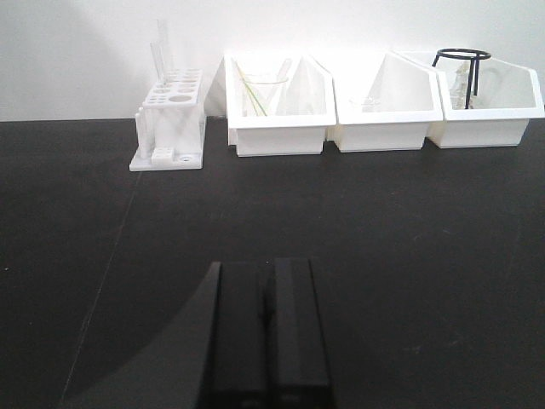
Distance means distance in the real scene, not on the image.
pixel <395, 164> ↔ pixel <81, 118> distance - 0.57 metres.
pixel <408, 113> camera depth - 0.61 metres.
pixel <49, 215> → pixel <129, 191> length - 0.09 metres.
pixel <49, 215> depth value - 0.49 metres.
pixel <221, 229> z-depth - 0.46 metres.
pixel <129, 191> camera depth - 0.53 metres.
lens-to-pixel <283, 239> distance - 0.44 metres.
